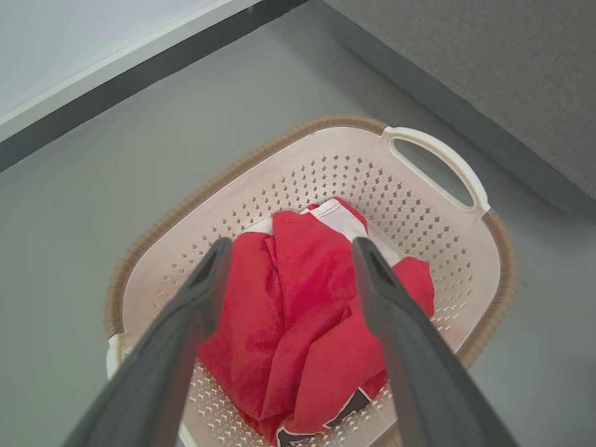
### If you measured straight from the spot at column 66, row 198 to the spot at column 514, row 211 with a ruler, what would you get?
64.2 cm

### how far away is the spot at column 461, row 161 from the camera in this shot
25.3 cm

### From the viewpoint of this shot, is the spot at column 514, row 211 under 80 cm away? Yes or no?
yes

### Tell me: the spot at column 373, row 89 or the spot at column 228, row 338, which is nearer the camera?
the spot at column 228, row 338

### Checking: how far is the spot at column 66, row 198 from my camera right now?
42.0 cm

### how far between the spot at column 547, row 381 and the spot at column 461, row 161
29.6 cm

### Estimate how far from the lens the spot at column 559, row 149 is.
30.0 cm

